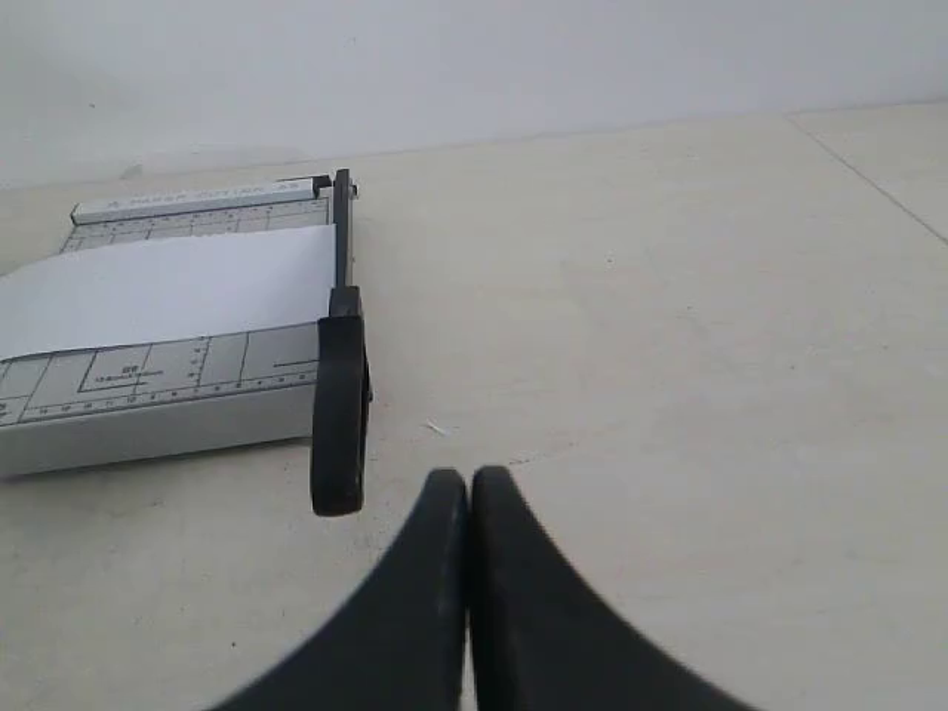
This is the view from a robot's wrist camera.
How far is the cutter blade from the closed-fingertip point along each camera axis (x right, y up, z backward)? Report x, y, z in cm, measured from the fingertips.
(-5.4, -0.1, -18.2)

